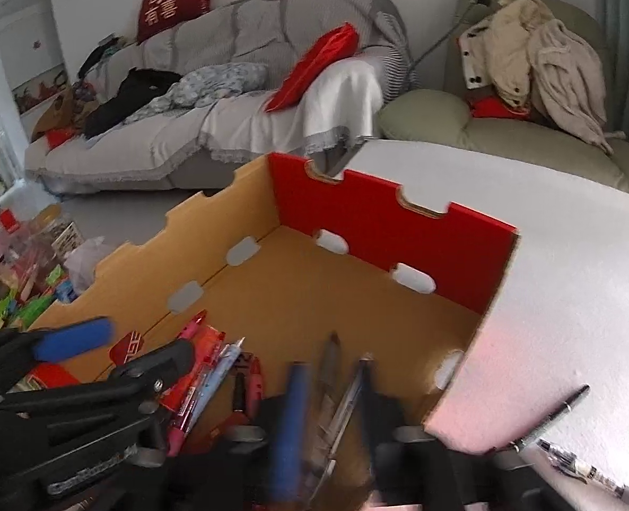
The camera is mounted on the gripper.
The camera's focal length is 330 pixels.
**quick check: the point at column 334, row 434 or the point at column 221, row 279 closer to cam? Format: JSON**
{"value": "point at column 334, row 434"}

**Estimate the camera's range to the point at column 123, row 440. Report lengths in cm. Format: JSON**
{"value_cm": 7.3}

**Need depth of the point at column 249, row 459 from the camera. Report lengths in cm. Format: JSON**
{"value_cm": 6.9}

